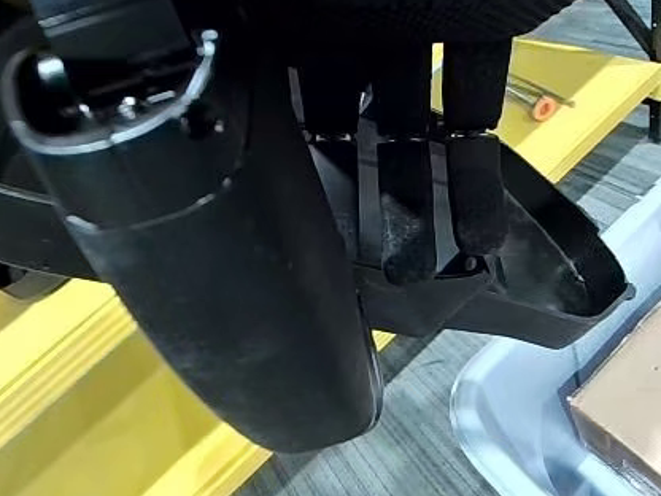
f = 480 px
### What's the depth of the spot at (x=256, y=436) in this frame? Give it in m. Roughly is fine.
Depth: 0.10 m.

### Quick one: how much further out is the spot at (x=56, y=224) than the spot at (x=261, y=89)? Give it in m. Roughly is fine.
It's 0.03 m farther away.

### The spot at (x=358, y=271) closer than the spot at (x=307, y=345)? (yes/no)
No

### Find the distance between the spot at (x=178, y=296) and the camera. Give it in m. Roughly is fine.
I'd say 0.07 m.

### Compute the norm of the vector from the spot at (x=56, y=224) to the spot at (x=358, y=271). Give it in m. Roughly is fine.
It comes to 0.06 m.

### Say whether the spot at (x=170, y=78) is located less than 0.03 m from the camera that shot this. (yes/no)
No

